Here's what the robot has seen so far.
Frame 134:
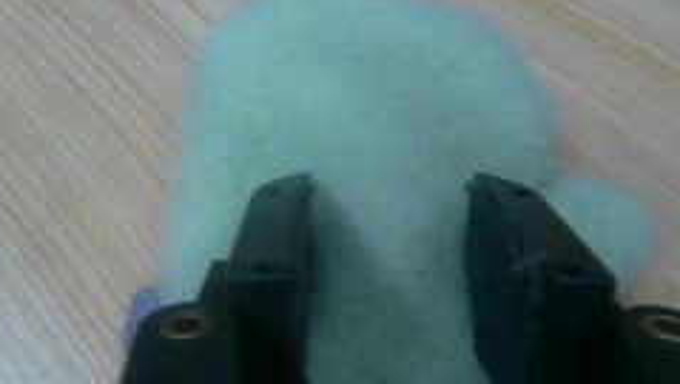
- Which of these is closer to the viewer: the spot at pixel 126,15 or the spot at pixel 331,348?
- Looks like the spot at pixel 331,348.
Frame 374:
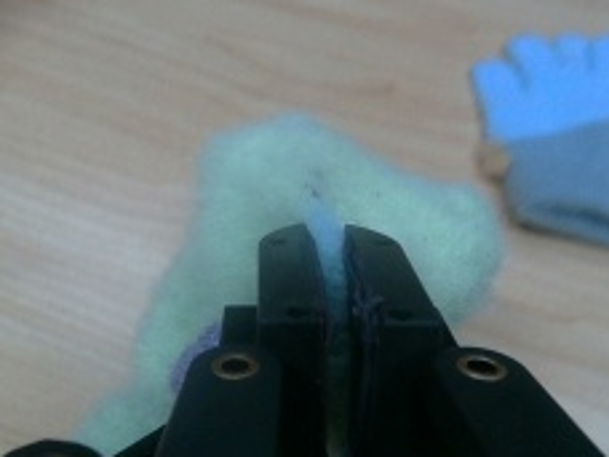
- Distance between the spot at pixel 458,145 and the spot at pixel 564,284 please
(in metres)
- 0.074 meters or so.
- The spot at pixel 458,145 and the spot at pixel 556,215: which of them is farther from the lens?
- The spot at pixel 458,145 is more distant.
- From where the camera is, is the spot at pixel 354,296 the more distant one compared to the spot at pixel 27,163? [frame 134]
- no
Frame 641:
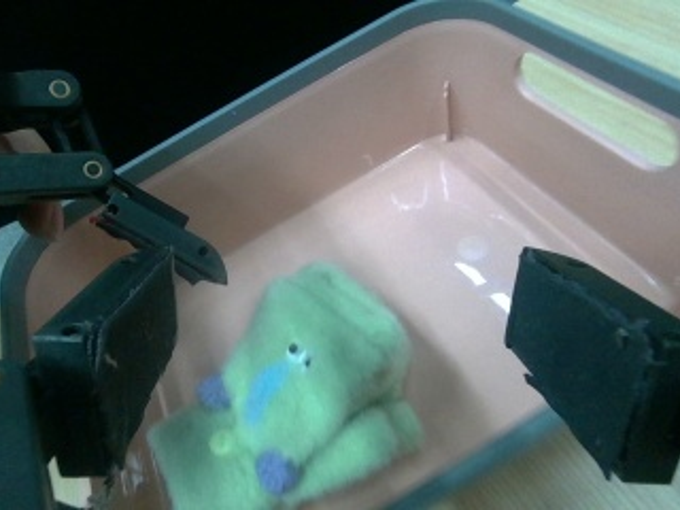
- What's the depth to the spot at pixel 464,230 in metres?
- Approximately 0.259 meters.
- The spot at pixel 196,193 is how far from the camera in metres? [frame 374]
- Estimated at 0.227 meters.
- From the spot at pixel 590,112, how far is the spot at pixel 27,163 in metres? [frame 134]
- It comes to 0.119 meters.
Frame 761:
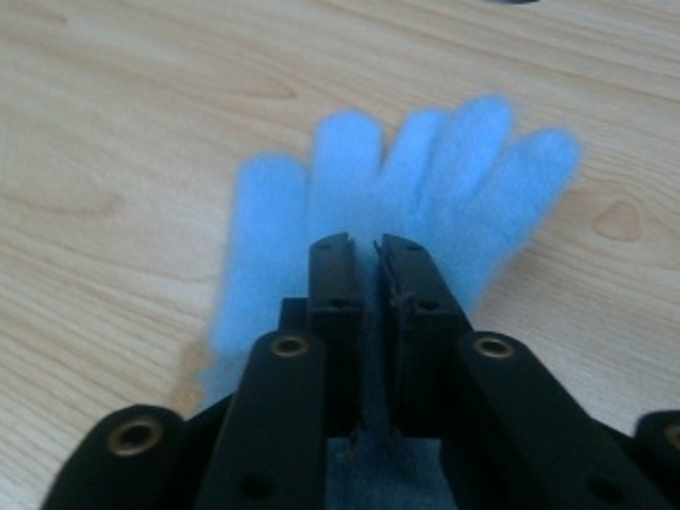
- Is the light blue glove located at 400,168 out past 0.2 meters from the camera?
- no
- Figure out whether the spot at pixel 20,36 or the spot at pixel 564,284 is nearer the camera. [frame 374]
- The spot at pixel 564,284 is closer to the camera.
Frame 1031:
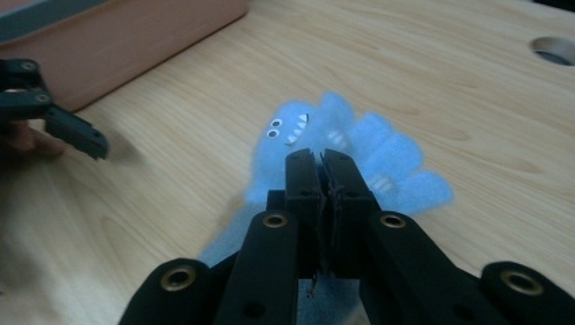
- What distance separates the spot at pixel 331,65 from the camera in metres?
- I'd estimate 0.284 meters.
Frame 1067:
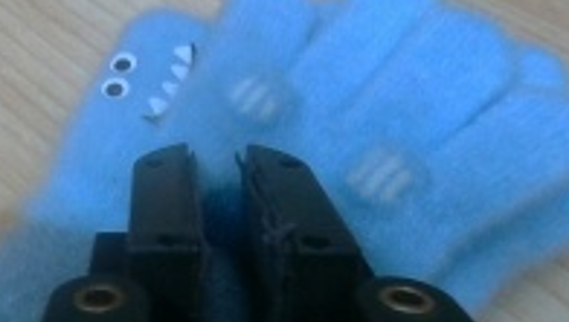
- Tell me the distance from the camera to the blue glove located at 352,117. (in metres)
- I'd estimate 0.106 meters.
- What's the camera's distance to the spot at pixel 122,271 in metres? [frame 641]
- Around 0.080 meters.
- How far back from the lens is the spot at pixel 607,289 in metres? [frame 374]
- Close to 0.208 meters.
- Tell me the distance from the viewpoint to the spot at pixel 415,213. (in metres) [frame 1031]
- Depth: 0.188 meters.
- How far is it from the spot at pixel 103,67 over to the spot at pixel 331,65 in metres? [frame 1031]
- Best guess: 0.205 meters.
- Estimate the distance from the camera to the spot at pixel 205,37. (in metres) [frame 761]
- The spot at pixel 205,37 sits about 0.165 meters away.
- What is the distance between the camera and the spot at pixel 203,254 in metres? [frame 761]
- Roughly 0.122 meters from the viewpoint.
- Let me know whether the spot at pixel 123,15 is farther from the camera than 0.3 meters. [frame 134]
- no
